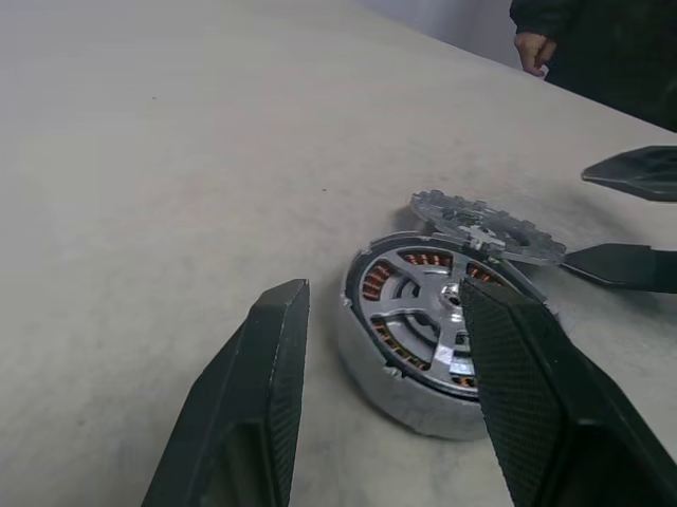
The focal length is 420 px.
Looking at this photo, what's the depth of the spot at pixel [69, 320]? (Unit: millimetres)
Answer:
157
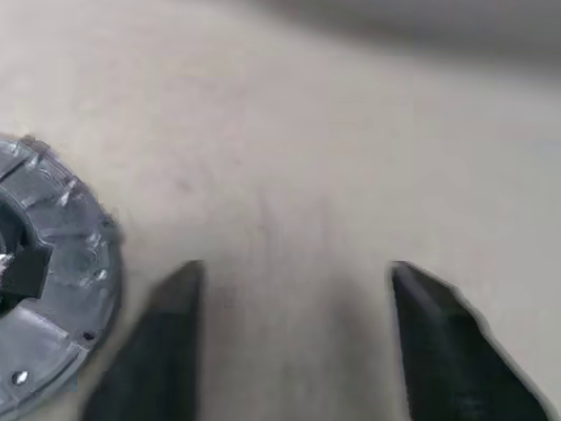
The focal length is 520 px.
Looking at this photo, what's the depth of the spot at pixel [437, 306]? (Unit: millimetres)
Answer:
85
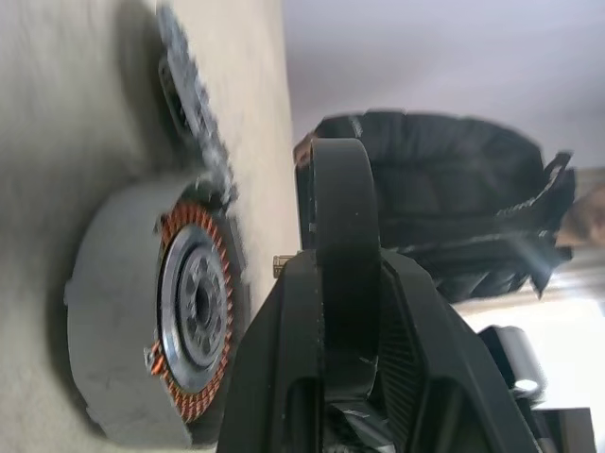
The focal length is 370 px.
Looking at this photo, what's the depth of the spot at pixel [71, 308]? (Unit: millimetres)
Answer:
103
